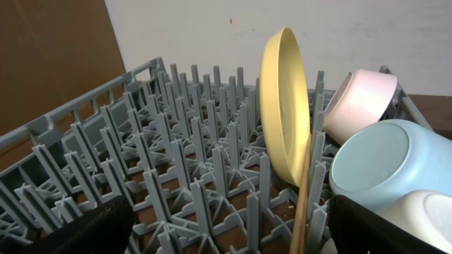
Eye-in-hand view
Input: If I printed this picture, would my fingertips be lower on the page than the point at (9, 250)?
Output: no
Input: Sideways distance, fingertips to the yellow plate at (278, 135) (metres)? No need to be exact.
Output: right: 0.05
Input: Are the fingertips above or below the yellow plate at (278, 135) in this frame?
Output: below
